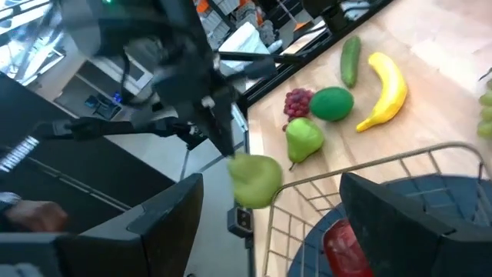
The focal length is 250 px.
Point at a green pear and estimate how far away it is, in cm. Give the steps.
Pixel: (255, 170)
Edge pixels: (255, 155), (255, 208)
Size in pixels = 208 − 155 = 53 px
True size ≈ 7.1 cm
Depth = focal length × true size / size in pixels = 250 × 7.1 / 53 = 33.5 cm
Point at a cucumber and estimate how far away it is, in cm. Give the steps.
Pixel: (350, 51)
Edge pixels: (340, 60), (358, 62)
Size in pixels = √((358 − 340)² + (62 − 60)²) = 18 px
True size ≈ 4.0 cm
Depth = focal length × true size / size in pixels = 250 × 4.0 / 18 = 55.6 cm
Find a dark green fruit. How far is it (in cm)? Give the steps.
Pixel: (332, 101)
Edge pixels: (310, 104), (353, 104)
Size in pixels = 353 − 310 = 43 px
True size ≈ 8.1 cm
Depth = focal length × true size / size in pixels = 250 × 8.1 / 43 = 47.1 cm
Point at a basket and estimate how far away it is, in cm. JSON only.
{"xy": [306, 207], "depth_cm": 44.1}
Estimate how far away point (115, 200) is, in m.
2.076
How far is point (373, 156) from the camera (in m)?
0.408
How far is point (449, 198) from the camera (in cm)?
30.3
